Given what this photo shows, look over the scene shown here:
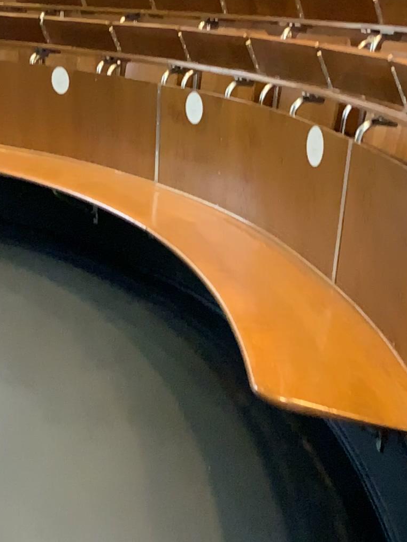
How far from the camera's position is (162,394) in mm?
3275

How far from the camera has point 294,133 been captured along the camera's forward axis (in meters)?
3.26

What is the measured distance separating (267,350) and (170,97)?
198 centimetres

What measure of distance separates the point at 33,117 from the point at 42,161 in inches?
18.5

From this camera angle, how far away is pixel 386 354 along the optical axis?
248 centimetres

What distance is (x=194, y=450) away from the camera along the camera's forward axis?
9.48 ft

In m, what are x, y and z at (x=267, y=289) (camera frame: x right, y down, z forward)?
(0.22, 0.07, 3.01)

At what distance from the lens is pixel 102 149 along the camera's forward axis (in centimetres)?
453

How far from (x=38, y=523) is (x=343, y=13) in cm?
338

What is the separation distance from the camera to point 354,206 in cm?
282

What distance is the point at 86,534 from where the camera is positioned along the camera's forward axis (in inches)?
95.1

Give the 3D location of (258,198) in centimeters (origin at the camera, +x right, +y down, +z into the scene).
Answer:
(23, -30, 353)

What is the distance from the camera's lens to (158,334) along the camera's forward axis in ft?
12.6

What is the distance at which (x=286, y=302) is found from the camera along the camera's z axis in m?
2.92

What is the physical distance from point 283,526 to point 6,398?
1230mm

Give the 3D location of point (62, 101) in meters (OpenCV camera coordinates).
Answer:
(-0.81, -0.97, 4.85)
